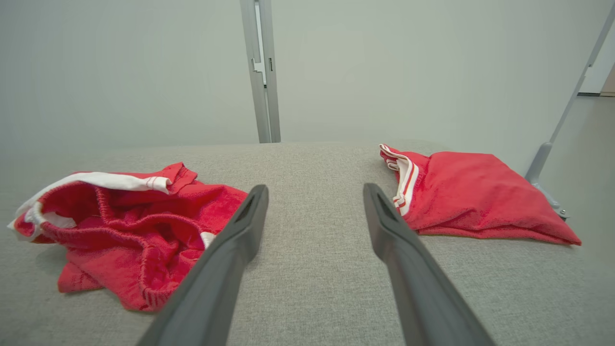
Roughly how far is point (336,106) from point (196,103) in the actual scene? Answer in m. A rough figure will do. ~0.44 meters.
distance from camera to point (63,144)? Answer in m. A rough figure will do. ~0.78 meters.
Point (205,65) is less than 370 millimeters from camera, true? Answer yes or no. No.
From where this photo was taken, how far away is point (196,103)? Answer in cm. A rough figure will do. ~73 centimeters.
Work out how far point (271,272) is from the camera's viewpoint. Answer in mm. ~223 millimeters.
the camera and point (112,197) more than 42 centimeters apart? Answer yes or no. No.
